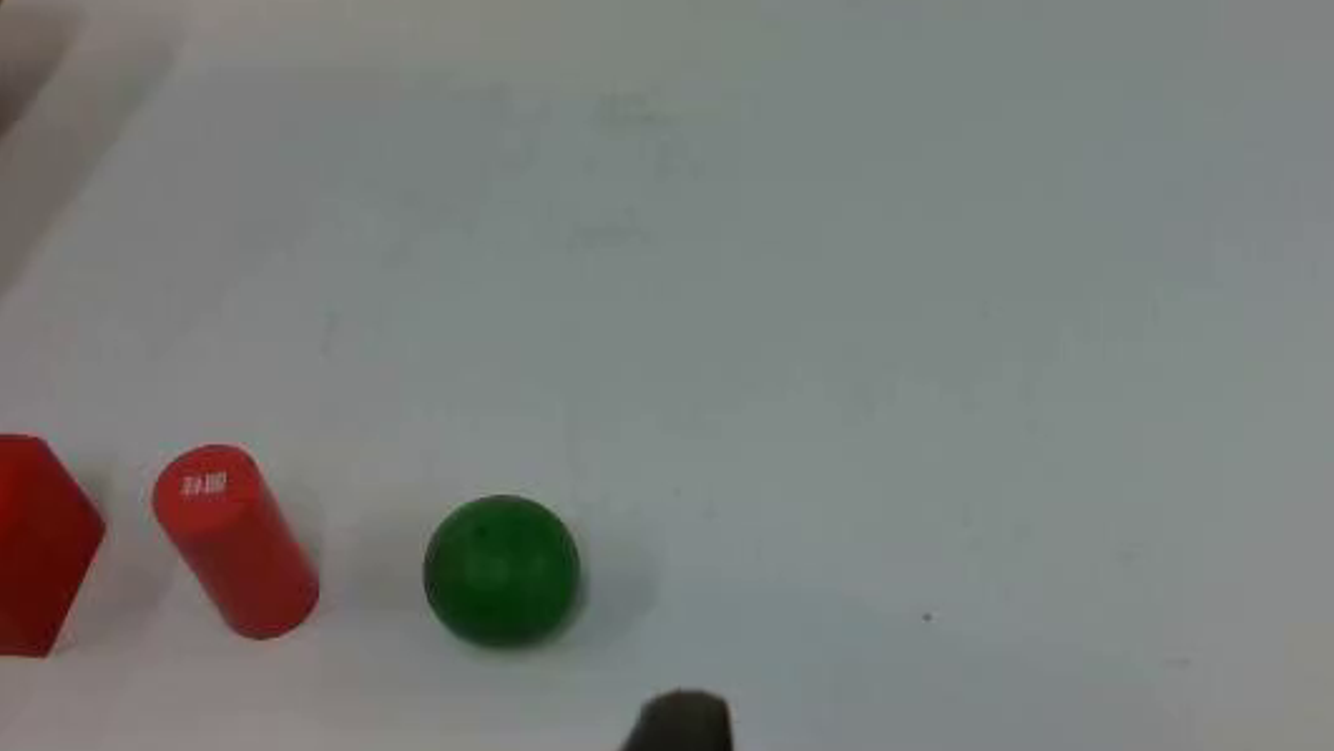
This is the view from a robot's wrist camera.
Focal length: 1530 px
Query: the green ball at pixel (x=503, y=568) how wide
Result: About 42 mm
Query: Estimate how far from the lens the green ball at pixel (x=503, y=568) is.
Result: About 421 mm
